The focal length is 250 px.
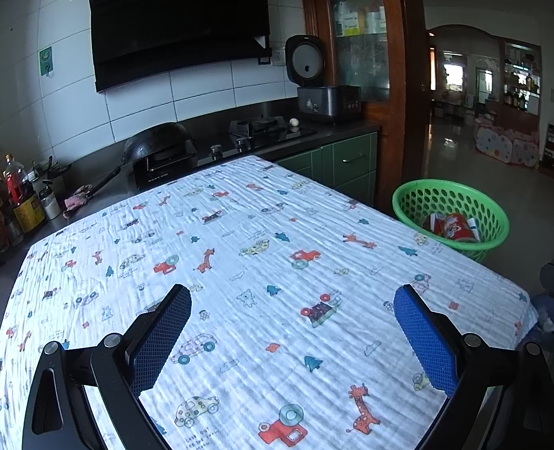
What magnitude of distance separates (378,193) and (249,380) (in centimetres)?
134.3

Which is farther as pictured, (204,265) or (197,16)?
(197,16)

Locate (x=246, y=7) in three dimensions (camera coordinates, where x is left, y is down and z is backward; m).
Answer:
(0.176, -1.080, -0.905)

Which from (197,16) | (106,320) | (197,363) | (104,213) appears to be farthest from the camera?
(197,16)

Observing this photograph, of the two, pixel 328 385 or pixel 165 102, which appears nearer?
pixel 328 385

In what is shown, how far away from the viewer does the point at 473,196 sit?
1.556 feet

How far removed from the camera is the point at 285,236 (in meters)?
0.397

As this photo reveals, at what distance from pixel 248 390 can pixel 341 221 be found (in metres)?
0.301

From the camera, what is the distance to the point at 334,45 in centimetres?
116.9

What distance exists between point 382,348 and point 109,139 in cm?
127.0

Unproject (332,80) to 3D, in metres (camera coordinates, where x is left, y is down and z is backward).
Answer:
(-0.316, -0.851, -1.292)

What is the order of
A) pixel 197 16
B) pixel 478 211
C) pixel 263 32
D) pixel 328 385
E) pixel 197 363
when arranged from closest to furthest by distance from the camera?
pixel 328 385
pixel 197 363
pixel 478 211
pixel 197 16
pixel 263 32

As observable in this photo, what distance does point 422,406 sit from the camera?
0.151 metres

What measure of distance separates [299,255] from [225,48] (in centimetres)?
115.8

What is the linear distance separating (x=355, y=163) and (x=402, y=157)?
272mm

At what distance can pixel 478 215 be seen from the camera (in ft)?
1.524

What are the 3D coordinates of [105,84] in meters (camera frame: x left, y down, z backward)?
(0.758, -0.592, -0.781)

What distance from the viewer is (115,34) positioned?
26.37 inches

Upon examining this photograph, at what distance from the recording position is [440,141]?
10.941 feet

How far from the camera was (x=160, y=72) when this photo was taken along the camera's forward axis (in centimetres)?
90.0

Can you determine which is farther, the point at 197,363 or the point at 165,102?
the point at 165,102

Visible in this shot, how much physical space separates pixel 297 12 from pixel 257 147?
1.037m

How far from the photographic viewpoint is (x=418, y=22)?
0.804m
